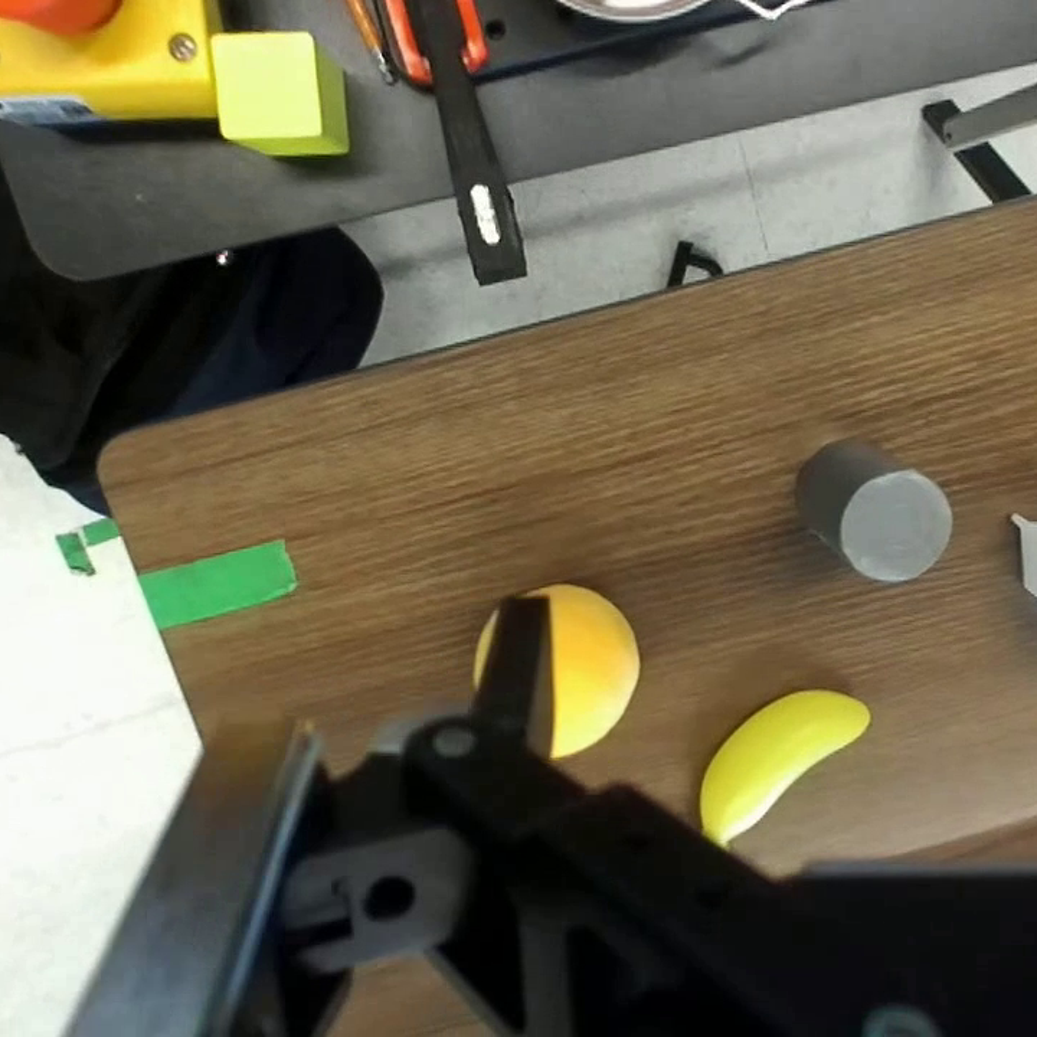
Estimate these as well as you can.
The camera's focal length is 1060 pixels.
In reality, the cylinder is 4.1 cm wide.
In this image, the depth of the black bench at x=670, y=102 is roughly 39.7 cm.
